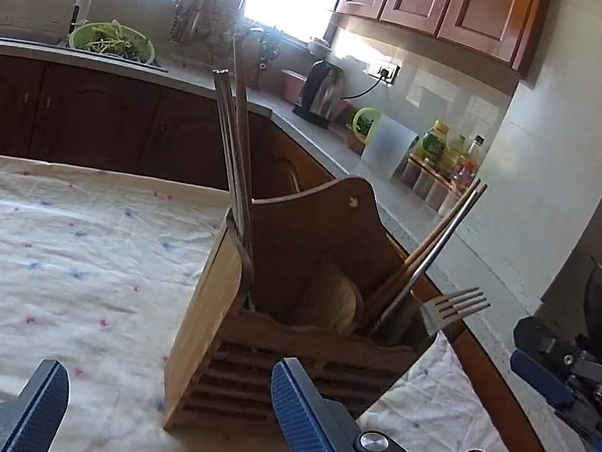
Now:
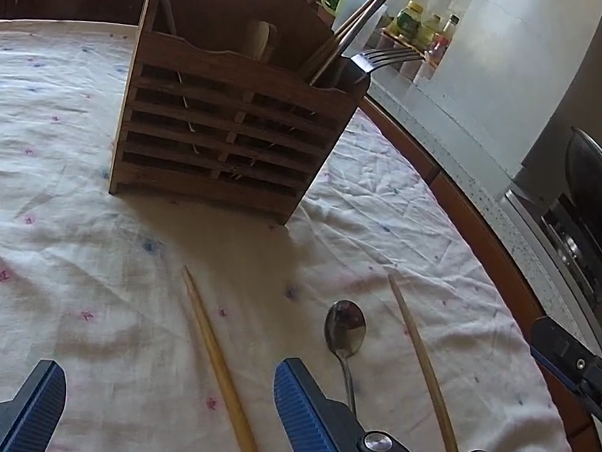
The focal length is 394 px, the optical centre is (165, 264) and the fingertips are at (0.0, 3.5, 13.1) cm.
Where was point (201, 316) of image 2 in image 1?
out of view
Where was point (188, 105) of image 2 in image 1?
[256, 369]
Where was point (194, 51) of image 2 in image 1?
[277, 329]
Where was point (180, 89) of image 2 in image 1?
[254, 360]
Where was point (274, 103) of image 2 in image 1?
[344, 367]
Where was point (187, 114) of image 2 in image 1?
[253, 376]
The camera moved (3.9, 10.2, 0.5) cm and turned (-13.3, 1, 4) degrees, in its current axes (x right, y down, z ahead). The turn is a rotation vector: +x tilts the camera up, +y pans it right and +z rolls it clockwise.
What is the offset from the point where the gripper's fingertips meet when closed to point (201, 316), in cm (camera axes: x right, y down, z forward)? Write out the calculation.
Same point in image 1: out of view, so can't triangulate
Depth by eye ≈ 21.6 cm
Right of the camera = (x - centre x) * depth / focal length = (201 - 165) * 21.6 / 394 = 2.0 cm
Down from the camera = (y - centre y) * depth / focal length = (316 - 264) * 21.6 / 394 = 2.9 cm
From the fingertips = (right, down, depth) - fingertips = (2.0, 2.9, 21.6) - (0.0, 3.5, 13.1) = (2.0, -0.6, 8.5) cm
Would the fingertips close on that exact spot? no
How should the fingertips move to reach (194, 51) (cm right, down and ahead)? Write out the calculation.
Same point in image 1: (277, 329)
Lens distortion: too large to triangulate
Depth by eye ≈ 19.5 cm
Right of the camera ≈ 1.6 cm
Down from the camera ≈ -11.7 cm
From the fingertips = (right, down, depth) - fingertips = (1.6, -11.7, 19.5) - (0.0, 3.5, 13.1) = (1.6, -15.2, 6.4) cm
Would the fingertips close on that exact spot? no
